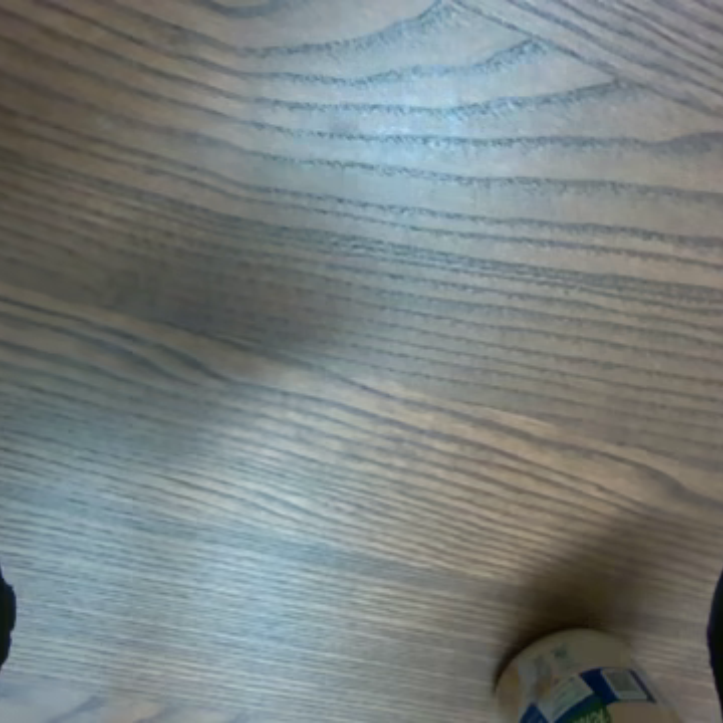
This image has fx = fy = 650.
How much does the wrist need to advance for the fingertips to be even with the barcode label located at (621, 681), in centimeters? Digits only. 10.5
In the wrist cam, what up/down offset separates the end effector's pointing axis from the barcode label located at (621, 681), in centimeters? 15.5 down
Side of the barcode label located at (621, 681) with respect to the end effector: left or right? right
